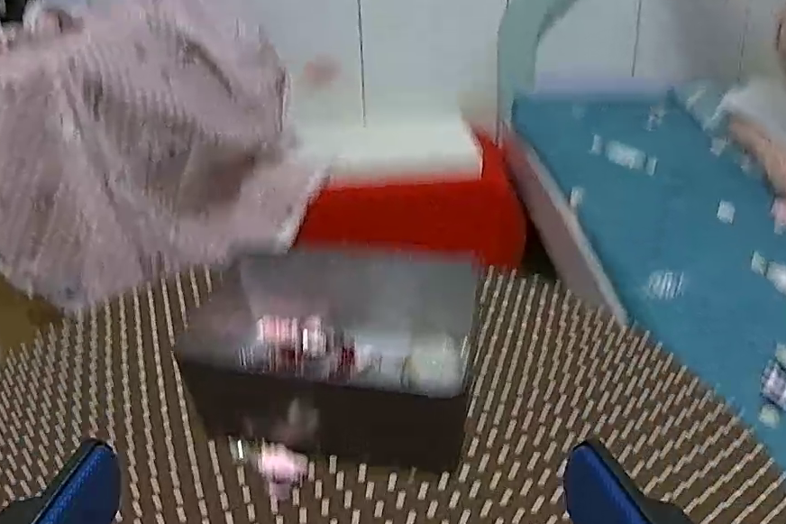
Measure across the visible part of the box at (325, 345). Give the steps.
True size ≈ 11.3 cm
Edges: (313, 453), (337, 249)
Size in pixels = sqrt((337 - 313)^2 + (453 - 249)^2) = 205 px
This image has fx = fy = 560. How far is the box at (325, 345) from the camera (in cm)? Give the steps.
Depth = focal length * true size / size in pixels = 560 * 11.3 / 205 = 30.9 cm
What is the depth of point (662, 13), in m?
1.254
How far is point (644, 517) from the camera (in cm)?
7.7
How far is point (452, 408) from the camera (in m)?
0.232
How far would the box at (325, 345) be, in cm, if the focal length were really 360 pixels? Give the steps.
Depth = focal length * true size / size in pixels = 360 * 11.3 / 205 = 19.8 cm
